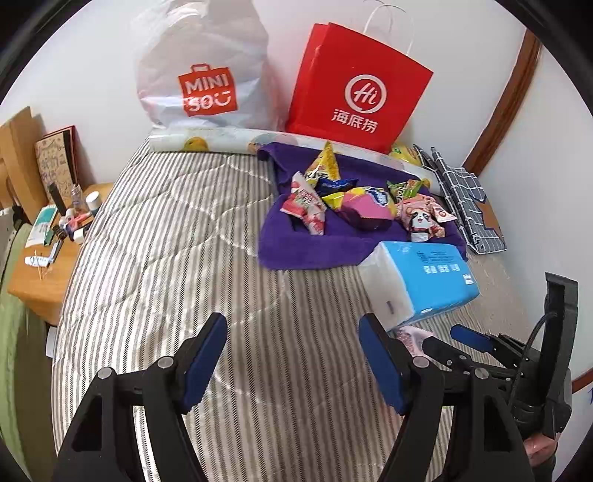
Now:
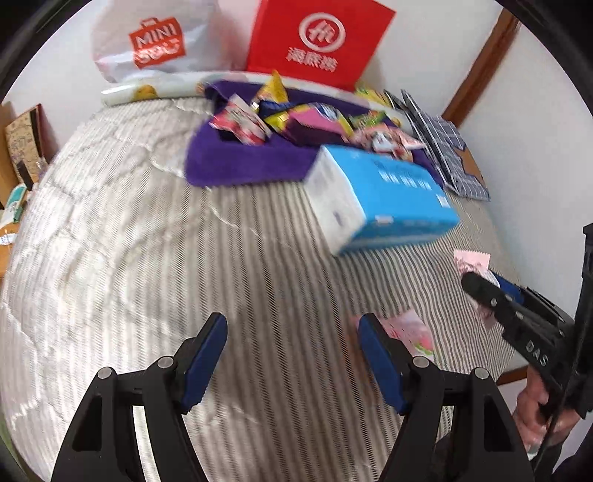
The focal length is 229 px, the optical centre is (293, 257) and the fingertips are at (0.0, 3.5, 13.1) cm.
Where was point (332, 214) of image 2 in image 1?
[385, 302]
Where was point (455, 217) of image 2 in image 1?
[476, 290]
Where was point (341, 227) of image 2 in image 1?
[393, 315]
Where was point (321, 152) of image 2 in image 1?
[378, 247]
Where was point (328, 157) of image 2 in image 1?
[384, 252]
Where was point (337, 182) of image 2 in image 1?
[391, 276]
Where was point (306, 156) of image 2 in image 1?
[364, 246]
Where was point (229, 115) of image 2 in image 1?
[297, 200]
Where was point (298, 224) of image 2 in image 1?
[355, 306]
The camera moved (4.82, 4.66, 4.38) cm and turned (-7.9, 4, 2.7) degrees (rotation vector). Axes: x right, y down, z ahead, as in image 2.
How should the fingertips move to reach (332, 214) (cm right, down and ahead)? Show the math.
Same point in image 1: (385, 302)
Lens distortion: too large to triangulate
Depth: about 18.9 cm
Right of the camera = (x - centre x) * depth / focal length = (332 - 293) * 18.9 / 229 = 3.2 cm
Down from the camera = (y - centre y) * depth / focal length = (214 - 257) * 18.9 / 229 = -3.5 cm
Offset = (right, down, depth) - fingertips = (3.2, -3.5, 18.9) - (0.0, 3.5, 13.1) = (3.2, -7.0, 5.8) cm
Would closing now pinch that exact spot? no
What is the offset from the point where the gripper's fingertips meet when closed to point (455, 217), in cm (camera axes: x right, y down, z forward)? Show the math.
Same point in image 1: (476, 290)
Lens distortion: too large to triangulate
Depth: about 20.6 cm
Right of the camera: about 18.2 cm
Down from the camera: about -4.5 cm
Offset = (right, down, depth) - fingertips = (18.2, -4.5, 20.6) - (0.0, 3.5, 13.1) = (18.2, -8.0, 7.5) cm
Would closing now pinch that exact spot? no
